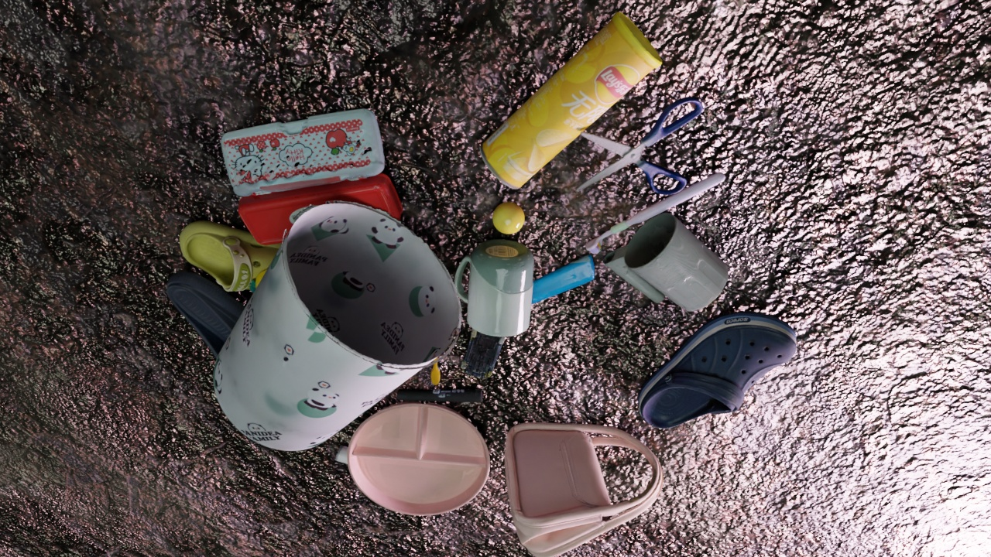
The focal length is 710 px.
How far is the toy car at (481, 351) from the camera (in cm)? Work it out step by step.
Edges: (488, 335), (474, 377)
Physical size across the line of sight ≈ 6.3 cm
Apparent size = √((488 − 474)² + (377 − 335)²) = 44 px
Distance from the camera = focal length × physical size / apparent size = 710 × 6.3 / 44 = 101.7 cm
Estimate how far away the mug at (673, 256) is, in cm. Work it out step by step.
Edges: (635, 233), (711, 303)
Physical size across the line of sight ≈ 13.1 cm
Apparent size = √((711 − 635)² + (303 − 233)²) = 103 px
Distance from the camera = focal length × physical size / apparent size = 710 × 13.1 / 103 = 90.3 cm
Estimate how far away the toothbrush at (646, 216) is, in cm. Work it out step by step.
Edges: (587, 249), (720, 174)
Physical size across the line of sight ≈ 18.8 cm
Apparent size = √((720 − 587)² + (249 − 174)²) = 153 px
Distance from the camera = focal length × physical size / apparent size = 710 × 18.8 / 153 = 87.2 cm
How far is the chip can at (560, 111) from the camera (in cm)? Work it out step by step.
Edges: (489, 168), (643, 35)
Physical size across the line of sight ≈ 22.4 cm
Apparent size = √((643 − 489)² + (168 − 35)²) = 203 px
Distance from the camera = focal length × physical size / apparent size = 710 × 22.4 / 203 = 78.3 cm
